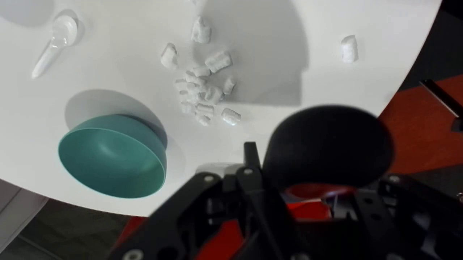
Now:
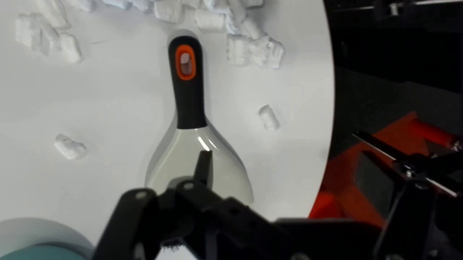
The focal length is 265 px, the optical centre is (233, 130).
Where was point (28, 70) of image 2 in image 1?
out of view
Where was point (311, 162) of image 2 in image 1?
[374, 100]
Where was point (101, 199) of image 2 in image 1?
[178, 92]
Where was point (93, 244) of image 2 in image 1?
[165, 127]
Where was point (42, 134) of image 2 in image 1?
[139, 24]
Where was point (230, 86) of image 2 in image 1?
[324, 9]
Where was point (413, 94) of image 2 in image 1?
out of view
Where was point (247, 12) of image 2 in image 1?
out of view
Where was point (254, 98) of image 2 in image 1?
[343, 26]
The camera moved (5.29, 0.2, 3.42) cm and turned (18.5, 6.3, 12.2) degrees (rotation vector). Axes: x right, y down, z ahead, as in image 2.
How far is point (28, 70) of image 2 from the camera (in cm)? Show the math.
In image 1: out of view, so can't triangulate
Depth ≈ 28.7 cm
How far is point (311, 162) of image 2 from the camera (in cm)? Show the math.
In image 1: (374, 100)
Lens distortion: small
With the camera's turn undone = (374, 100) rotated by (-18.5, -6.3, -12.2) degrees = (338, 160)
Parallax in x = 338 − 311 = 27 px
Pixels from centre = 338 − 233 = 105 px
Depth = (focal length × move right − pixels from centre × move ahead) / parallax = (265 × 5.29 − 105 × 3.42) / 27 = (1401.85 − 359.1) / 27 = 1042.75 / 27 = 38.6 cm
